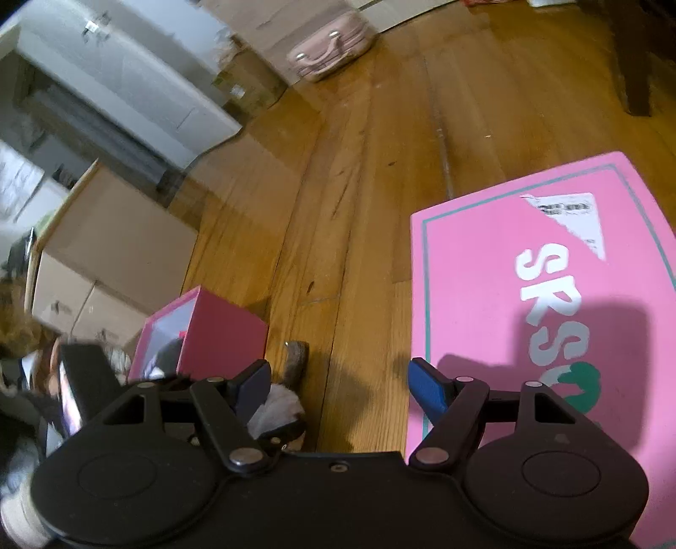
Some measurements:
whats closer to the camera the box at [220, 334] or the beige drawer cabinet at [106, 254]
The box
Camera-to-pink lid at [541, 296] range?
0.163 m
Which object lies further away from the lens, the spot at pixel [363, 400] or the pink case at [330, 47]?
The pink case at [330, 47]
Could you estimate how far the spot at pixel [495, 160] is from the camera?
0.298 m
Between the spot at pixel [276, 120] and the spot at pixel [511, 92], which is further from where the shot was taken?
The spot at pixel [276, 120]
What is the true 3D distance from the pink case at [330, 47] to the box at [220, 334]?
0.907 m
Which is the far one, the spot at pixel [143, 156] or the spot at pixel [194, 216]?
The spot at pixel [143, 156]
